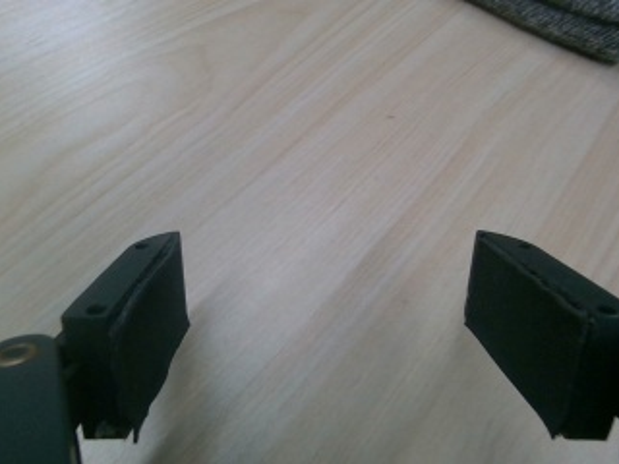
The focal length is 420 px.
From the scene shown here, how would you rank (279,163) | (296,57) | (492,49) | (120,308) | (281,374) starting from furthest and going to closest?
(492,49), (296,57), (279,163), (281,374), (120,308)

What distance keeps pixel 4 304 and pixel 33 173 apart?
4.6 cm

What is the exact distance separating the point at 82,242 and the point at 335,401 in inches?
3.44

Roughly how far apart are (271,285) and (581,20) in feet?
0.61

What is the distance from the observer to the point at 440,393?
11.7 centimetres

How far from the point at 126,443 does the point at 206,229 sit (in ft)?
0.21

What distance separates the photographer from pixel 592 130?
179 mm

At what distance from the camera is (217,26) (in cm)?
18.1

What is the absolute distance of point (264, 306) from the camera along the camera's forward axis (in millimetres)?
122

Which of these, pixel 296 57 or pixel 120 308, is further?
pixel 296 57

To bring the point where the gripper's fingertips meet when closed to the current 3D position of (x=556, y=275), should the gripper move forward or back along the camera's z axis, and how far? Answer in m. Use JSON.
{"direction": "back", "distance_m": 0.035}

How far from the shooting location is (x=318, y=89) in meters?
0.17

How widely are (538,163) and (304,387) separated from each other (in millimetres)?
124

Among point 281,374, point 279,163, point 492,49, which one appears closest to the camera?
point 281,374

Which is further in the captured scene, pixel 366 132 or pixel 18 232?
pixel 366 132

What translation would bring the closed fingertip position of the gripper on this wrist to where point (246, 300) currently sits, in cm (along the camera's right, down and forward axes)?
(-2.1, 1.3, 0.8)

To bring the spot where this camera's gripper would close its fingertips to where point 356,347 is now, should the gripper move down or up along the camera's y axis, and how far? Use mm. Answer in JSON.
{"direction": "down", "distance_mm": 25}

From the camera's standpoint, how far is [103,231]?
0.13 m

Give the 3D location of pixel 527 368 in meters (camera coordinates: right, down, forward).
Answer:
(0.041, 0.026, 0.082)

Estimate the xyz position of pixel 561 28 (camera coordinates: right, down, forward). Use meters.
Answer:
(0.116, -0.094, 0.199)

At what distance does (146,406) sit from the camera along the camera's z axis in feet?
0.24

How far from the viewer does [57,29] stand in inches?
6.57

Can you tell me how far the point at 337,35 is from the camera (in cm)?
18.9

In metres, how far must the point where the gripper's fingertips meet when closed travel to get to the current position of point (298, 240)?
0.02

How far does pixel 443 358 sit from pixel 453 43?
0.15 metres

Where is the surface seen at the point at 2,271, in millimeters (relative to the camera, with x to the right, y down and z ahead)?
(-89, 11, 115)

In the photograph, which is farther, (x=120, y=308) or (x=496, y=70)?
(x=496, y=70)
